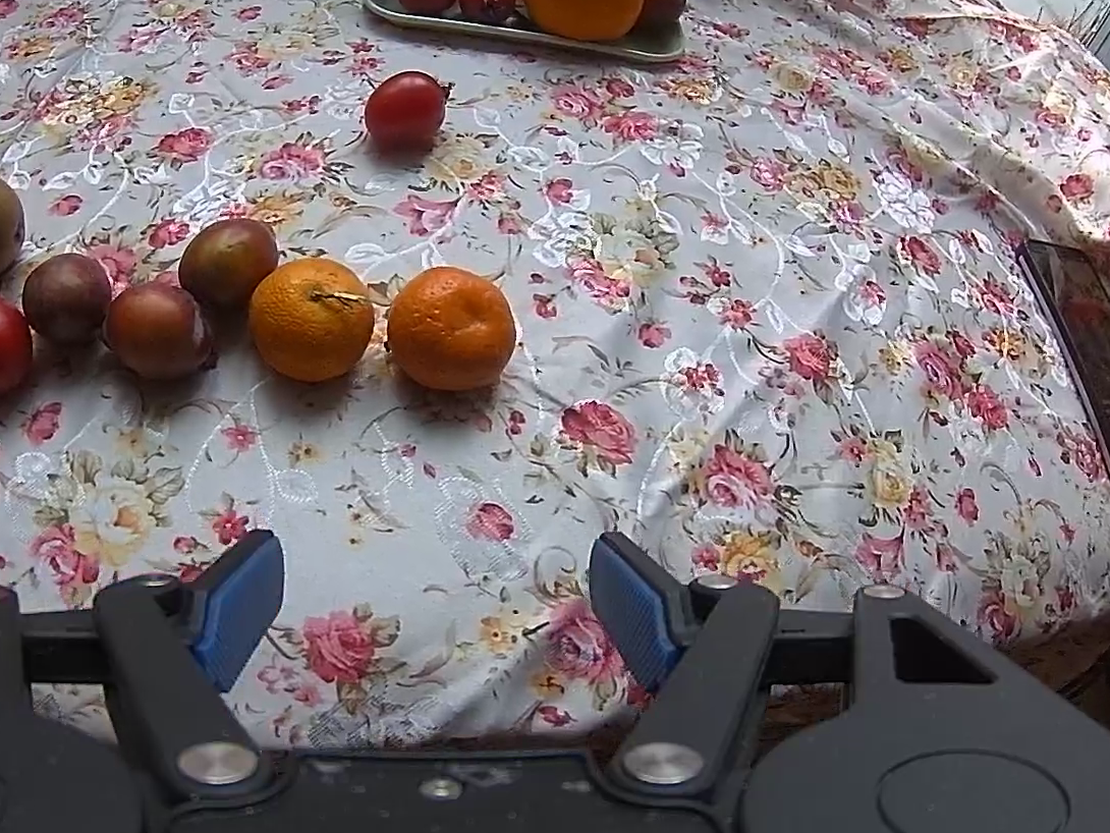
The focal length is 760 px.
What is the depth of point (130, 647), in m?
0.07
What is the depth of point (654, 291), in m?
0.30
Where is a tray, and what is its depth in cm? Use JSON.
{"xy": [648, 43], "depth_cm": 39.5}
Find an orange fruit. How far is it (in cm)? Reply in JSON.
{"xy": [450, 319], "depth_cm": 24.7}
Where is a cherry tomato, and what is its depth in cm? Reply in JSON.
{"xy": [404, 112], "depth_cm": 31.5}
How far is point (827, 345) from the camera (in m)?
0.29
